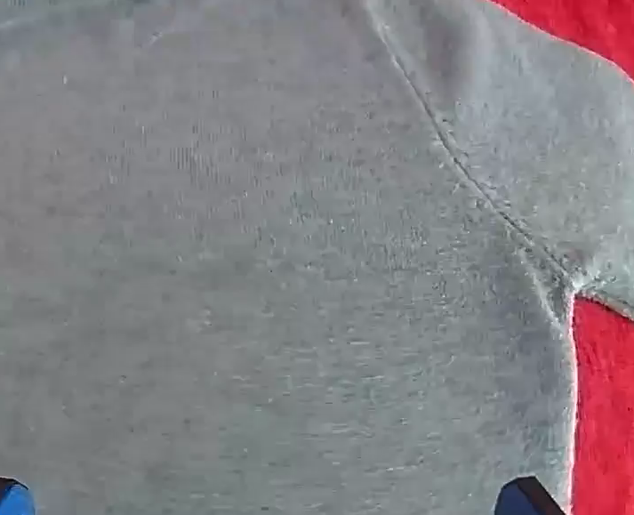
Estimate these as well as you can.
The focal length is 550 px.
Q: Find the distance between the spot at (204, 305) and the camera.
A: Around 0.210 m.
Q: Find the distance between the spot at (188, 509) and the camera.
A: Around 0.181 m.
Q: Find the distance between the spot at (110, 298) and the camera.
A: Around 0.214 m.
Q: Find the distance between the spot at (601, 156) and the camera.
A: Around 0.222 m.
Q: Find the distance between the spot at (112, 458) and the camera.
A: Around 0.190 m.
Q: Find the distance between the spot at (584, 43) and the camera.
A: Around 0.253 m.
